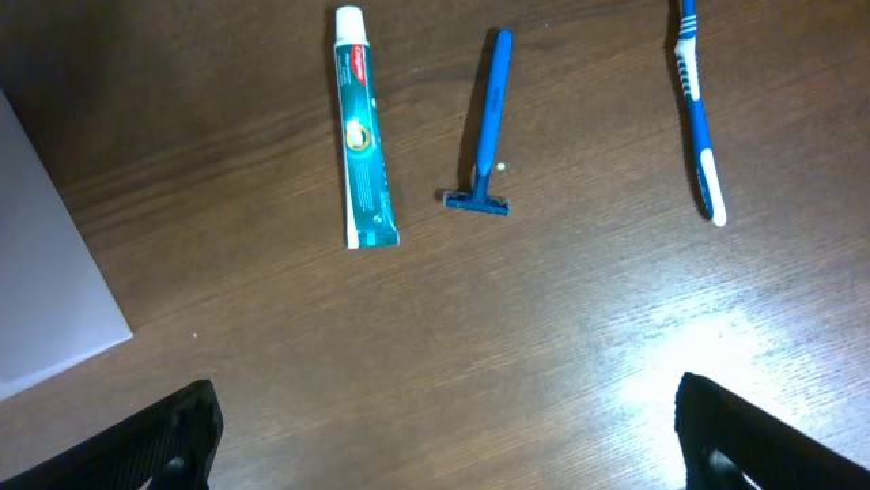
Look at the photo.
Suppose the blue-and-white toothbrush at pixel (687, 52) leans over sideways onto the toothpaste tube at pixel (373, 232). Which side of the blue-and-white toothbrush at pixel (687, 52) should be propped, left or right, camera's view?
Left.
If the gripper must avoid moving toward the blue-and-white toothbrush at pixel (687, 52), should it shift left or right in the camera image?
Left.
